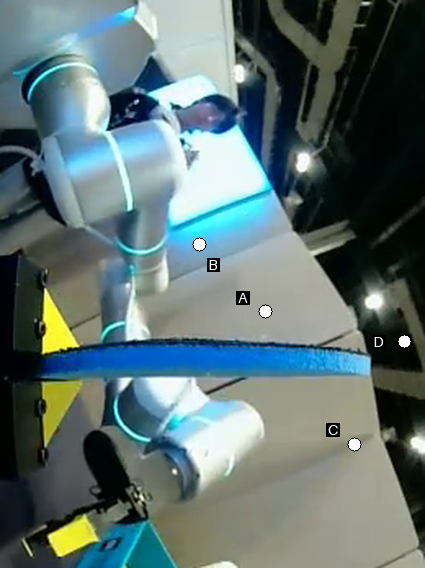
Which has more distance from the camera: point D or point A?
Point D.
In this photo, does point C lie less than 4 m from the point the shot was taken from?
Yes.
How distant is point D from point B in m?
Around 4.21 m.
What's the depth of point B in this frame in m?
Around 2.17 m.
